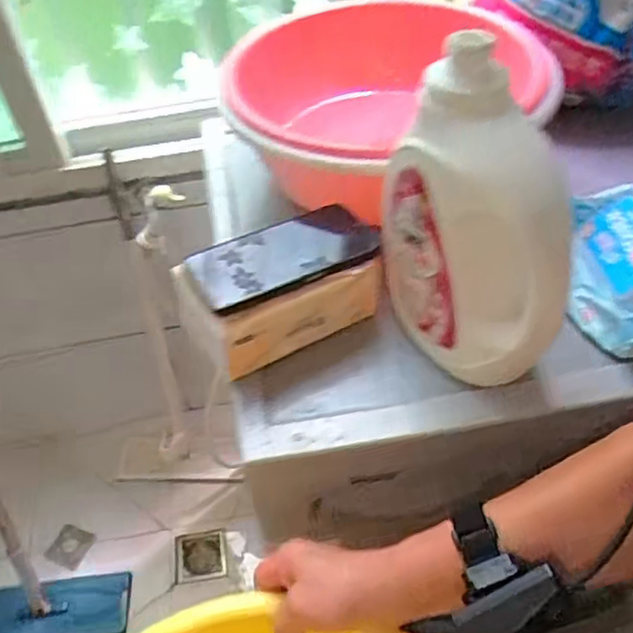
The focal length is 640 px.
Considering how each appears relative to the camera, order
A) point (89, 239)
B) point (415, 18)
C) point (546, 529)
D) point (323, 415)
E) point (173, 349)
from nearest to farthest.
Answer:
point (546, 529) < point (323, 415) < point (415, 18) < point (89, 239) < point (173, 349)

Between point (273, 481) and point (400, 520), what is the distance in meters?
0.127

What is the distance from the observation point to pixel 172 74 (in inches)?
42.23

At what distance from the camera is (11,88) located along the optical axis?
99.9 cm

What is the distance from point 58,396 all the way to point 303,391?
1041 millimetres

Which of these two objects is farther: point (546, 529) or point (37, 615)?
point (37, 615)

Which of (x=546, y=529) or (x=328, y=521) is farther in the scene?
(x=328, y=521)

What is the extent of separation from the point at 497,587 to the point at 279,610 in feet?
0.511

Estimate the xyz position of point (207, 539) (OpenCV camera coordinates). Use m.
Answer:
(-0.234, 0.481, 1.363)

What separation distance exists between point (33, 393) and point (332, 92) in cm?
96.1

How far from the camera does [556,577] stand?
1.237 feet

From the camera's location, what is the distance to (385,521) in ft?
1.837

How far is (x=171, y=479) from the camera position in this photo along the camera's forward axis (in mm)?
1439

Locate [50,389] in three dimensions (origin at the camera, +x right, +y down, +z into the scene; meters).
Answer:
(-0.587, 0.161, 1.398)

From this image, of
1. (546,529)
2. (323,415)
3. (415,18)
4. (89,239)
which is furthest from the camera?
(89,239)

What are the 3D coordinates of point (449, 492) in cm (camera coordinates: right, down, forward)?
(11.4, 15.1, 55.0)

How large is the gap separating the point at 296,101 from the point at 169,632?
0.617 m

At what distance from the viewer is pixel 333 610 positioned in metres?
0.424

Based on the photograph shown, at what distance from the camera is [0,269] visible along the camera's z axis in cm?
122.2

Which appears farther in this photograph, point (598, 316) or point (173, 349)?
point (173, 349)

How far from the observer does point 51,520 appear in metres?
1.387

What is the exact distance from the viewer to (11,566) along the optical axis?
1.304 metres

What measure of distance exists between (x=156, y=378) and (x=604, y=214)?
110.5cm
